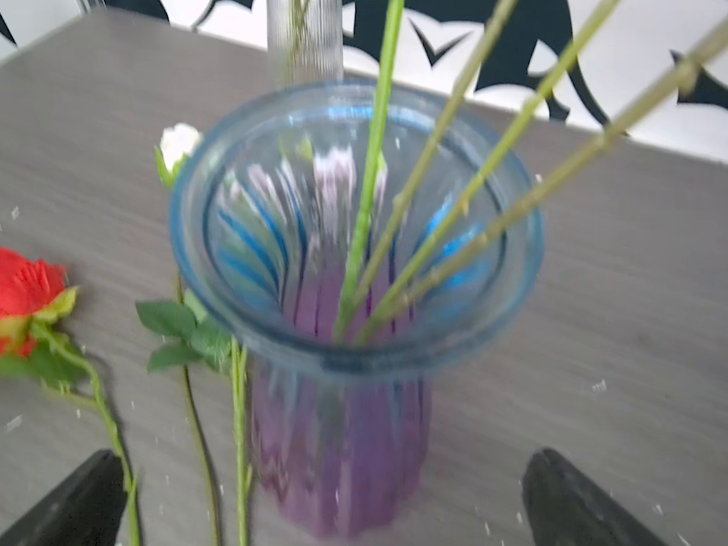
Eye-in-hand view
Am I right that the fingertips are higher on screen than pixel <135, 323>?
No.

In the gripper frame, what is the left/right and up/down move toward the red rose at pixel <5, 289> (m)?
Aligning the claw with the red rose at pixel <5, 289> in the gripper's own frame takes 0.229 m to the left and 0.086 m down.

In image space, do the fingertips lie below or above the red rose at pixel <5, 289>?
In the picture, the fingertips are below the red rose at pixel <5, 289>.

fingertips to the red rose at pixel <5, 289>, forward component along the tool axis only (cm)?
The red rose at pixel <5, 289> is 19.4 cm ahead.

